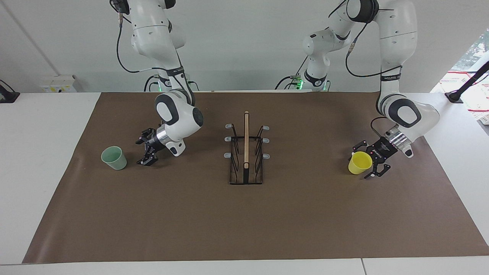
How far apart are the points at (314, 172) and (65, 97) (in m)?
1.274
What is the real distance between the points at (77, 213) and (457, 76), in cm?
318.1
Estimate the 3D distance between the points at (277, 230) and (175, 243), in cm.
35.9
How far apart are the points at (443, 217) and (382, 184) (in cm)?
22.9
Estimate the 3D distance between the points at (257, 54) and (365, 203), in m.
1.305
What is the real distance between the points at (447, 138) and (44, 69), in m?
2.600
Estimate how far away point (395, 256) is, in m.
0.800
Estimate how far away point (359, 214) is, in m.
0.876
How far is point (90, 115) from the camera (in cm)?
113.4
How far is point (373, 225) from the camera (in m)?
0.857
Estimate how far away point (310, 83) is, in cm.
133.1
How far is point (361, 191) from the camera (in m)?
0.929
